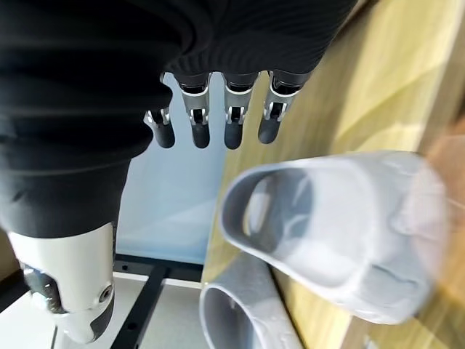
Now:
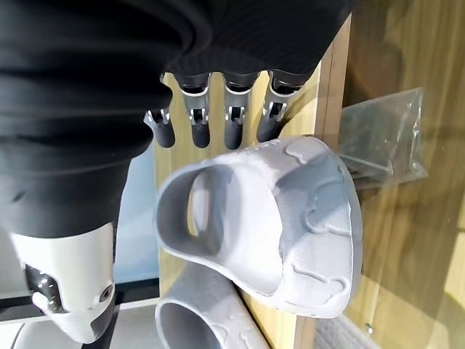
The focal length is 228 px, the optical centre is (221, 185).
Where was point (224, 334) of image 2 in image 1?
[264, 330]
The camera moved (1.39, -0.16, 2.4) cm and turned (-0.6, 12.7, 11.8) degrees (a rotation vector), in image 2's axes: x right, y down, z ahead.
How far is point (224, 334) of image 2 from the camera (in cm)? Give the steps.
Same point in image 1: (264, 330)
Lens distortion: small
Corrected for the turn = (264, 330) rotated by (0.6, -12.7, -11.8) degrees = (241, 316)
Parallax in y = 316 - 334 = -18 px
Pixels from centre = 316 - 185 = 131 px
Depth = (focal length · move down - pixels from centre · move ahead) / parallax = (228 · (-0.16) - 131 · 2.4) / (-18) = (-36.48 - 314.4) / (-18) = -350.88 / (-18) = 19.5 cm
